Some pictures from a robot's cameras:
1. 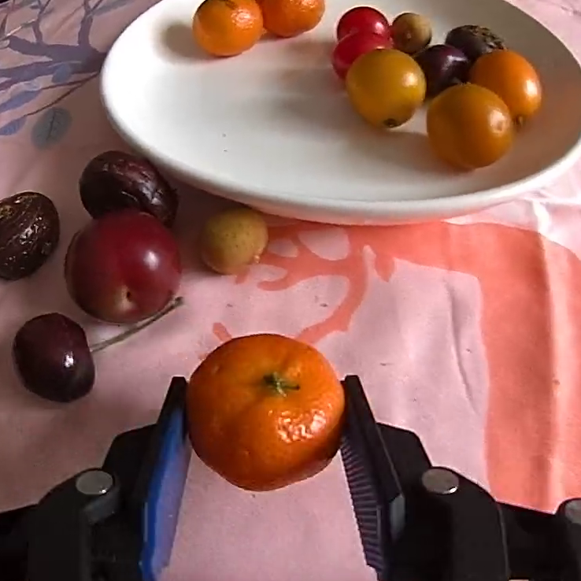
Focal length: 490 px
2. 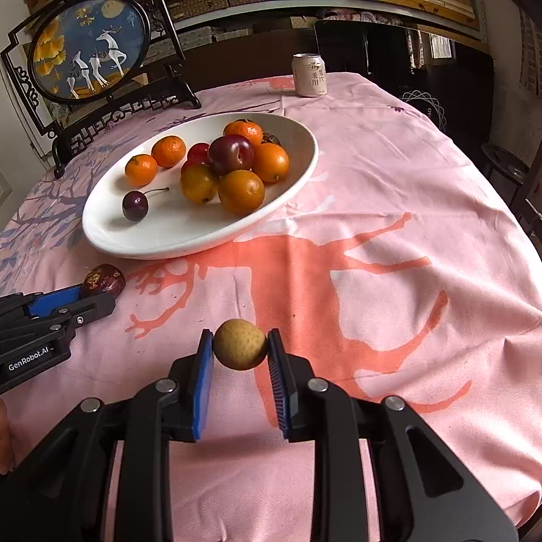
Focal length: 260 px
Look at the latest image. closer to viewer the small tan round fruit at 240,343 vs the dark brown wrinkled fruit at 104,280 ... small tan round fruit
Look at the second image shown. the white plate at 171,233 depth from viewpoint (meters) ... 0.217
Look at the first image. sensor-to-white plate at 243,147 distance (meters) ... 0.214
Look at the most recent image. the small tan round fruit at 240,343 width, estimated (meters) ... 0.025
